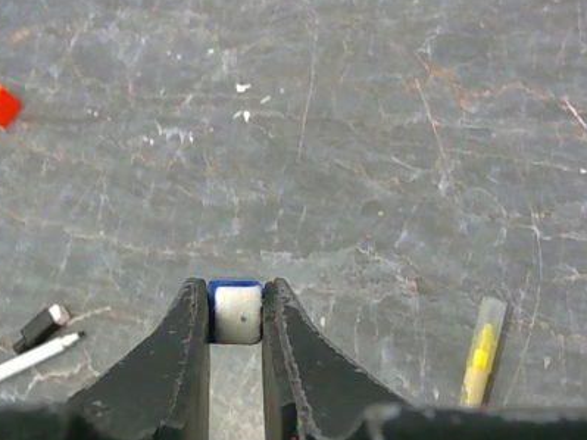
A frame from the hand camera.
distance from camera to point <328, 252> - 0.386 m
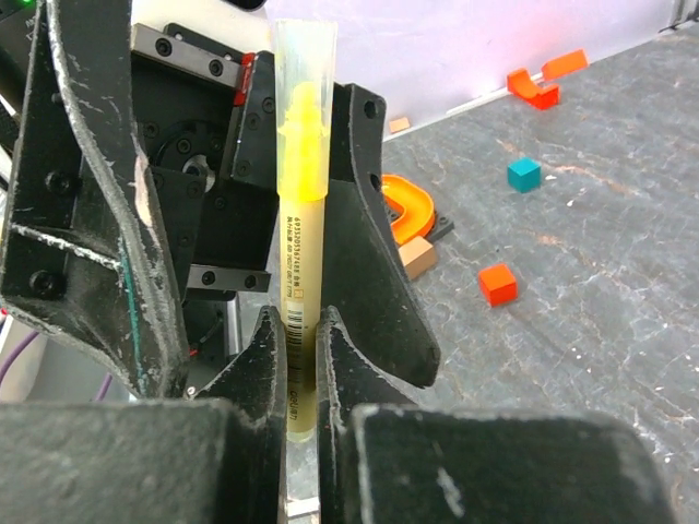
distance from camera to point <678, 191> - 0.487 m
